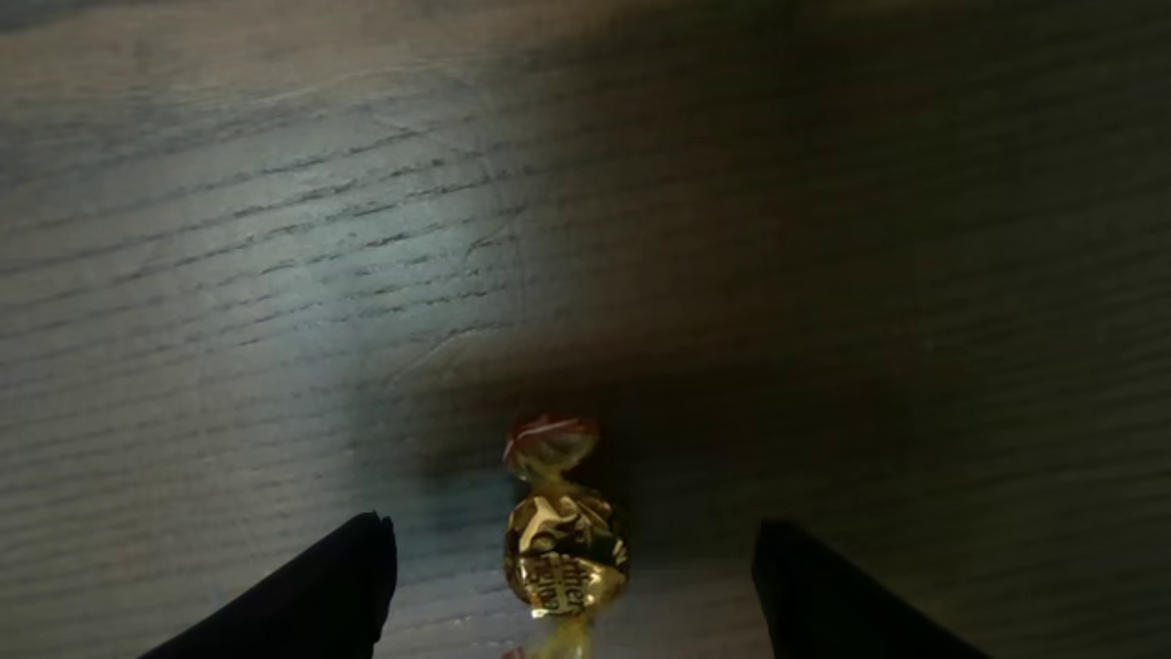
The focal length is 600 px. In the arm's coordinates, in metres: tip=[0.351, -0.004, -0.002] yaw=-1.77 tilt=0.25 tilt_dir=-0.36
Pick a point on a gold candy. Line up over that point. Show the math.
Gold candy: pixel (562, 539)
Going straight down, the gripper lands at: (583, 513)
Error right in the image ≈ -0.003 m
Error up in the image ≈ -0.004 m
Image right, in the arm's axes = (cos(yaw), sin(yaw)) = (cos(-1.77), sin(-1.77)) = (-0.198, -0.980)
Image up, in the arm's axes = (-sin(yaw), cos(yaw)) = (0.980, -0.198)
Move = error right × image right + error up × image up = -0.003 × (-0.198, -0.980) + (-0.004) × (0.980, -0.198) = (-0.003, 0.004) m
Goal = tip + move = (0.351, -0.004) + (-0.003, 0.004) = (0.348, 0.000) m
Distance to move = √((-0.003)² + 0.004²) = 0.005 m
Lined up before the move (within 0.02 m)? 0.005 < 0.02, so yes
